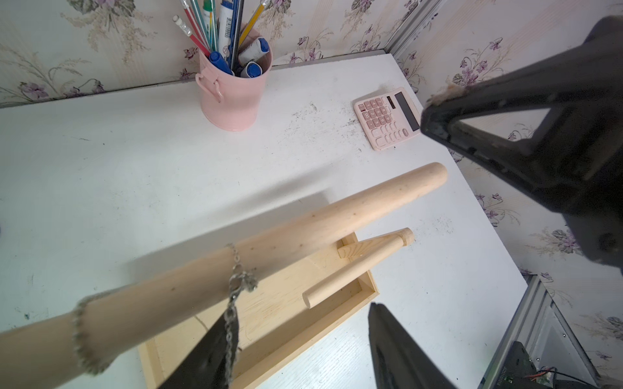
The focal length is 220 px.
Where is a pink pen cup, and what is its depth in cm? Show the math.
Location: (230, 95)
Opposite edges: (200, 92), (264, 89)
Apparent size = √((264 - 200)² + (92 - 89)²) = 64 px
True size ≈ 9.0 cm
Depth = focal length × true size / apparent size = 220 × 9.0 / 64 = 30.9 cm
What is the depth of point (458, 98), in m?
0.107
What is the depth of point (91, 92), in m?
0.318
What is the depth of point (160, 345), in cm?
25.2
